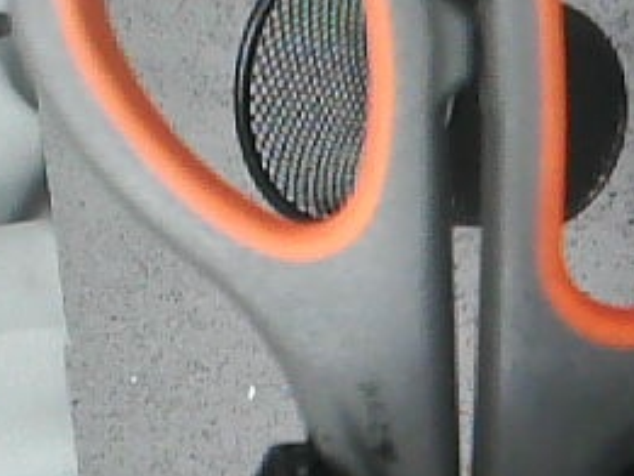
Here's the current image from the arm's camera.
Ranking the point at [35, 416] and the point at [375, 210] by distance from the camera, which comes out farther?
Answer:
The point at [35, 416].
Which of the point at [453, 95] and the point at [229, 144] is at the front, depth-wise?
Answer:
The point at [453, 95].
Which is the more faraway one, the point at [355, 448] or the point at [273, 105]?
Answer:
The point at [273, 105].
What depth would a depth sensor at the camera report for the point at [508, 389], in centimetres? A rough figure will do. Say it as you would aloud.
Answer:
Eleven centimetres.
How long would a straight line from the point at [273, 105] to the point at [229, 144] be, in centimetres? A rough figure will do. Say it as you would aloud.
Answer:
Fourteen centimetres.
